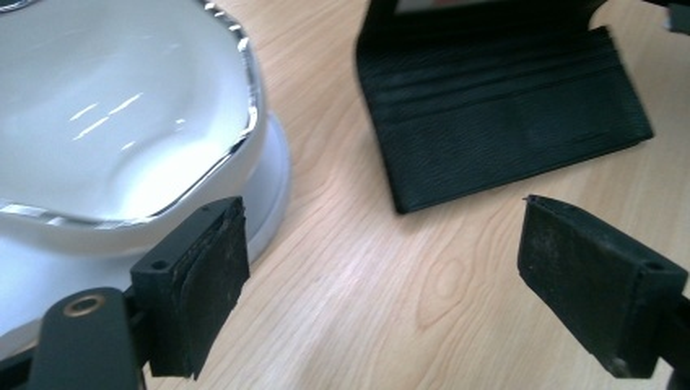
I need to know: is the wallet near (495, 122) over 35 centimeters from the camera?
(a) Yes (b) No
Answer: (b)
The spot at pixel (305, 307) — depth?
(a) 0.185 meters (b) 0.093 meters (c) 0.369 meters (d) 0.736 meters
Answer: (a)
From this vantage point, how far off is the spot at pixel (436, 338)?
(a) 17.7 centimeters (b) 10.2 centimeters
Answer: (a)
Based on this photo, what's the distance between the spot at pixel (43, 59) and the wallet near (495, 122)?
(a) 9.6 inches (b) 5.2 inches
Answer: (a)
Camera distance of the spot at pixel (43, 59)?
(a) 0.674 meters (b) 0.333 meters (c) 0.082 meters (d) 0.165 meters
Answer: (d)
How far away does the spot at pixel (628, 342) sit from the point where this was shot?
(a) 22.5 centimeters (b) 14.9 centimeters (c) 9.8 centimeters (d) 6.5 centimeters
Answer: (d)
